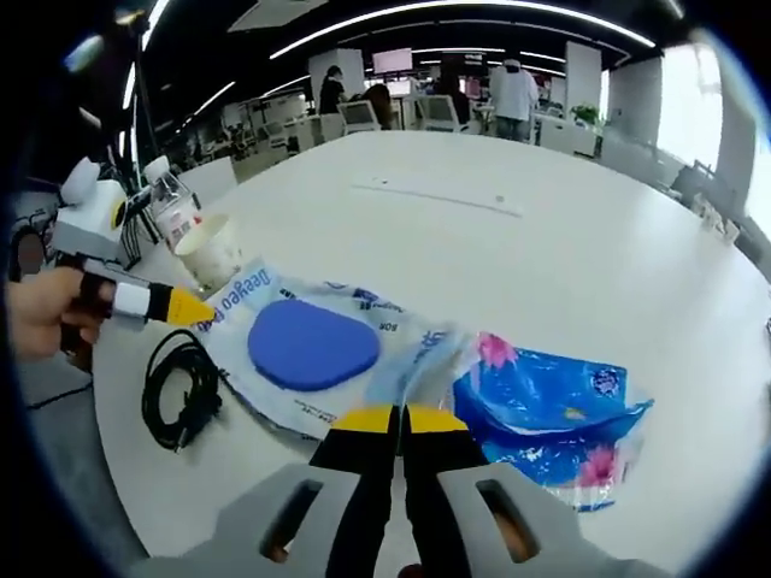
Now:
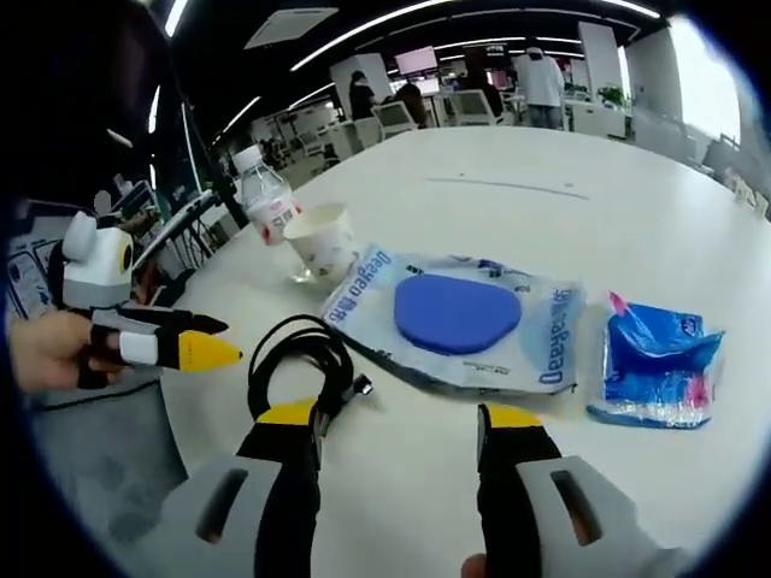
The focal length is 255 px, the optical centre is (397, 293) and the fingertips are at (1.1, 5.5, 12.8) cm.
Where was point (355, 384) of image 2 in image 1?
[217, 399]
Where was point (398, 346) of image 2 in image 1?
[241, 368]
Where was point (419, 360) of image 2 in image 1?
[250, 388]
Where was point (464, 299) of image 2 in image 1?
[320, 331]
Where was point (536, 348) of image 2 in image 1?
[381, 399]
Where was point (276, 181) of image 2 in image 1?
[179, 192]
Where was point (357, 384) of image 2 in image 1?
[217, 399]
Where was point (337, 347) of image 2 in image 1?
[208, 362]
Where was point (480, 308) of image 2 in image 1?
[332, 344]
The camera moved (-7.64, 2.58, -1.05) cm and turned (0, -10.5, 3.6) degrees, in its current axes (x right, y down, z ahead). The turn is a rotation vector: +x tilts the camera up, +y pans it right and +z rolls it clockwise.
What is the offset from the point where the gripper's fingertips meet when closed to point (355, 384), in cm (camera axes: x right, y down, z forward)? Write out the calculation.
Same point in image 1: (217, 399)
Lens distortion: too large to triangulate
Depth by eye: about 17.1 cm
Right of the camera: about -3.0 cm
Down from the camera: about 6.5 cm
Offset = (right, down, depth) - fingertips = (-3.0, 6.5, 17.1) - (1.1, 5.5, 12.8) = (-4.1, 1.0, 4.3) cm
Would the fingertips close on that exact spot? no
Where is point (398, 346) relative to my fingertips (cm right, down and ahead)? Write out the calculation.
Same point in image 1: (241, 368)
Lens distortion: too large to triangulate
Depth by eye: about 18.9 cm
Right of the camera = (x - centre x) * depth / focal length = (398 - 397) * 18.9 / 255 = 0.1 cm
Down from the camera = (y - centre y) * depth / focal length = (346 - 293) * 18.9 / 255 = 3.9 cm
Offset = (right, down, depth) - fingertips = (0.1, 3.9, 18.9) - (1.1, 5.5, 12.8) = (-1.0, -1.6, 6.1) cm
Would the fingertips close on that exact spot? no
